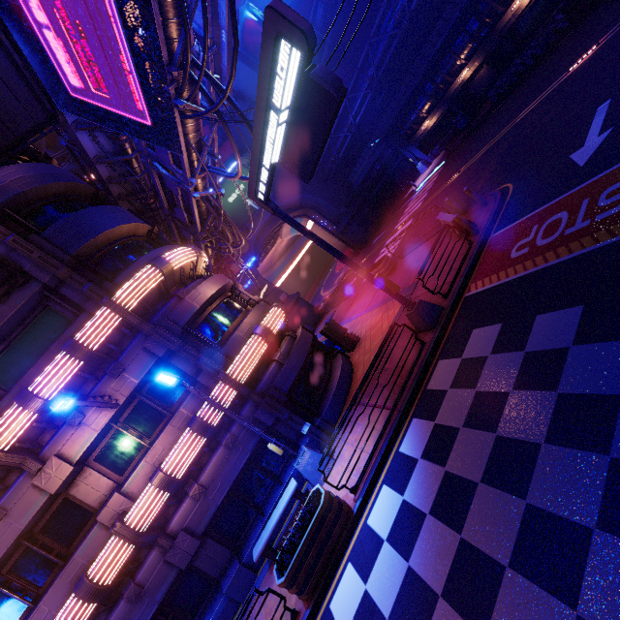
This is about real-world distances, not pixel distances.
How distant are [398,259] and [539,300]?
519 inches

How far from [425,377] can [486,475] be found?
3.72 meters

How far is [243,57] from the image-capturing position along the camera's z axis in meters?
38.0

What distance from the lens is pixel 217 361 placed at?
11.6m

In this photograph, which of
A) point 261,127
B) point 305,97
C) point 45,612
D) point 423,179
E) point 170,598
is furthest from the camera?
point 423,179

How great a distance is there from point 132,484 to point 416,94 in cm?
3332

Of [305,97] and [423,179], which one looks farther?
[423,179]

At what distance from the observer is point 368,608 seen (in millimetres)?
5902

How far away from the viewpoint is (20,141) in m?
11.4

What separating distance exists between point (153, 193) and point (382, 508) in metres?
19.2

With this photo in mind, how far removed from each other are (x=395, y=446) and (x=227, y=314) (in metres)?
8.61

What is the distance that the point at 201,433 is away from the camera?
33.5 feet

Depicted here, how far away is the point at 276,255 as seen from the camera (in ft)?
225

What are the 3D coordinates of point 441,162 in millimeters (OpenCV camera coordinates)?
(11466, -12904, 27078)

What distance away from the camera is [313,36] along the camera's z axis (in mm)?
5020

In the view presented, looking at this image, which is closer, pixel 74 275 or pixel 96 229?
pixel 74 275

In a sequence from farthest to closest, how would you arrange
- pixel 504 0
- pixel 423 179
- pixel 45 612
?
1. pixel 423 179
2. pixel 504 0
3. pixel 45 612

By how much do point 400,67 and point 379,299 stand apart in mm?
23159

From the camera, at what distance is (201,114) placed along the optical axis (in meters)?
9.67

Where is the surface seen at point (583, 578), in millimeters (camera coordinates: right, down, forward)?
(3128, 3072, 3543)

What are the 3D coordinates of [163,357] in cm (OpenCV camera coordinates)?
(-535, 175, 1130)

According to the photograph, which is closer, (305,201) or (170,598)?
(170,598)

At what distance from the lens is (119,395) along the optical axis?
10672 millimetres
